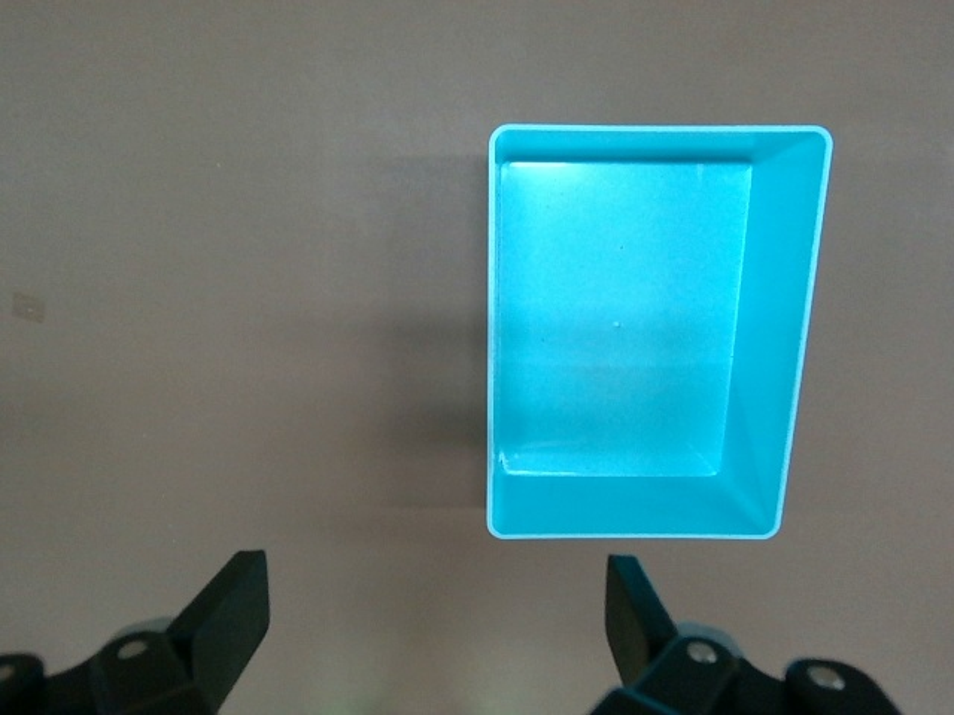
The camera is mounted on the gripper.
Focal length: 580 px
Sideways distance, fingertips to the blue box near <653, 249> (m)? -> right: 0.168 metres
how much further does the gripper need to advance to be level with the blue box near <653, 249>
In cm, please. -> approximately 36.4 centimetres
